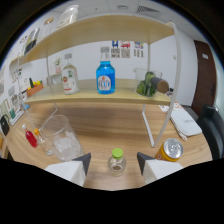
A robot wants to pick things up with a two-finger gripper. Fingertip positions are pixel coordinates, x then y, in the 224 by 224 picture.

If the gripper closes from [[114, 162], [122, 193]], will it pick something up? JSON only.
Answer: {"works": false, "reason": "finger_hits_object"}

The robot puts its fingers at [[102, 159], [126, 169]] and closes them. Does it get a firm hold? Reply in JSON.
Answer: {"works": true}

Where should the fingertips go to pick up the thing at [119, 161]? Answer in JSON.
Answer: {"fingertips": [[111, 151], [126, 168]]}

